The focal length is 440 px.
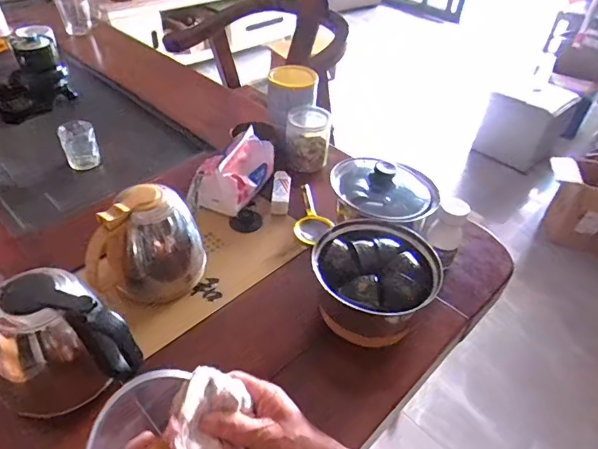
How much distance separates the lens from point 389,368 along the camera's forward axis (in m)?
0.691

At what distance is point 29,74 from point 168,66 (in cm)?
42.7

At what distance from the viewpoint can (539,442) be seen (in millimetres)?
1251

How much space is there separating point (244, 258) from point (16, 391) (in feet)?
1.134

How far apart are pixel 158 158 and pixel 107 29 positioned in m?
0.691

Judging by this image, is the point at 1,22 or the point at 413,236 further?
the point at 1,22

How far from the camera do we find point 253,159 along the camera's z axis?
771 mm

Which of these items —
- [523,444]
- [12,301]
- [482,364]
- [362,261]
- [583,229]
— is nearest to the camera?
[12,301]

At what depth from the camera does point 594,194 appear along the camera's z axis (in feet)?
5.459

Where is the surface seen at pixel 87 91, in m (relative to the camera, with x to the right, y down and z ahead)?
(-0.526, -0.331, 1.092)

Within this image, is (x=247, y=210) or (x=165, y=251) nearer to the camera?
(x=165, y=251)

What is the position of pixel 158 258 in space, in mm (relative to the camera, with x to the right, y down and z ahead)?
(-191, 46, 597)

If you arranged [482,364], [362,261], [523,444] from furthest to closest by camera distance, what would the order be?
1. [482,364]
2. [523,444]
3. [362,261]

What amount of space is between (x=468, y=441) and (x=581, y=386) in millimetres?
462

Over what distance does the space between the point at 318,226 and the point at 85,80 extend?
77.7cm

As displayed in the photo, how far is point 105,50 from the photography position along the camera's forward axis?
1.391 metres

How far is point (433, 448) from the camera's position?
1.172m

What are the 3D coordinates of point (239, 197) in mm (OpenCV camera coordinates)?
(-99, -45, 735)

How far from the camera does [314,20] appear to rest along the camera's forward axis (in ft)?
5.120

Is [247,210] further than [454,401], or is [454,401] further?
[454,401]

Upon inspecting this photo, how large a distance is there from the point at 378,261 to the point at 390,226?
2.81 inches

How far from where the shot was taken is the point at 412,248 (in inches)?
23.63

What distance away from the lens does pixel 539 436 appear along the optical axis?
1262 mm
